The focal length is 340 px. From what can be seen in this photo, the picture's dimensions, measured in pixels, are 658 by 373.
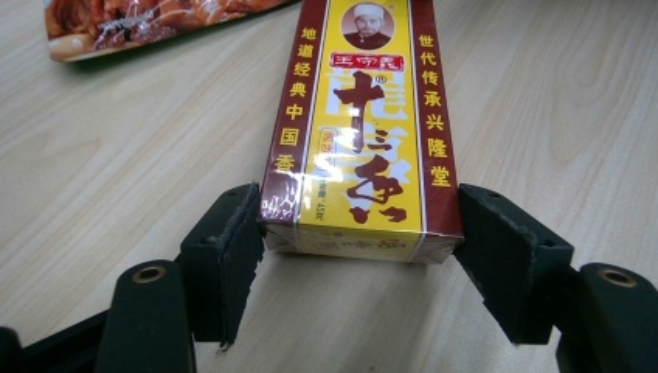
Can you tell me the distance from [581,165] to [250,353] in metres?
0.146

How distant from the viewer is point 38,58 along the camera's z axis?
6.46 inches

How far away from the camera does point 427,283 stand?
4.52 inches

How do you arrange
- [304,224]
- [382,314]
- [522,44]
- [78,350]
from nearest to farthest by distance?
[78,350], [304,224], [382,314], [522,44]

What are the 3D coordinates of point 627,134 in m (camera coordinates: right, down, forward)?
(0.131, -0.023, 0.146)

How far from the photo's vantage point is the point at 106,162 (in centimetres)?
13.6

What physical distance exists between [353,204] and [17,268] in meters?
0.120

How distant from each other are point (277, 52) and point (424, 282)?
127 mm

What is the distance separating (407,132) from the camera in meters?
0.096

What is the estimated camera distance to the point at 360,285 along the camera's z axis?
11.4 cm

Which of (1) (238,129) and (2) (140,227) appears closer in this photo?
(2) (140,227)

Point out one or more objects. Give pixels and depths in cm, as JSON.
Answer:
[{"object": "red-brown meat snack packet", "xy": [141, 24], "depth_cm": 16.5}]

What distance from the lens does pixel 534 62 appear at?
0.166m

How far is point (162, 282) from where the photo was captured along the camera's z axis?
0.205 ft

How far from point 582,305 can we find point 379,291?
63 mm

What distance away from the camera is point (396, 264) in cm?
11.8

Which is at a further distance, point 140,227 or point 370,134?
point 140,227

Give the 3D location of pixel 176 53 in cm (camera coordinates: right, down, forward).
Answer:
(-7.6, -6.6, 16.7)
